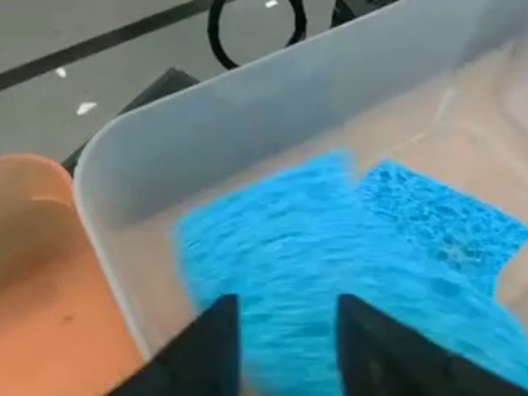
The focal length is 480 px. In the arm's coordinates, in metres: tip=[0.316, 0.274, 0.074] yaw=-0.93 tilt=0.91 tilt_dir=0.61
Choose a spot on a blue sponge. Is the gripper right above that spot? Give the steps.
Blue sponge: pixel (278, 275)
Where the gripper would land: (273, 342)
Gap right in the image ≈ 0.002 m
Gap up in the image ≈ 0.020 m
Image right, in the arm's axes = (cos(yaw), sin(yaw)) = (cos(-0.93), sin(-0.93)) = (0.598, -0.802)
Image up, in the arm's axes = (-sin(yaw), cos(yaw)) = (0.802, 0.598)
Move = gap right × image right + gap up × image up = 0.002 × (0.598, -0.802) + 0.020 × (0.802, 0.598) = (0.017, 0.010) m
Goal = tip + move = (0.316, 0.274) + (0.017, 0.010) = (0.333, 0.284) m
Length of the move = √(0.017² + 0.010²) = 0.01972 m
Lined up (within 0.02 m)? 0.01972 < 0.02, so yes
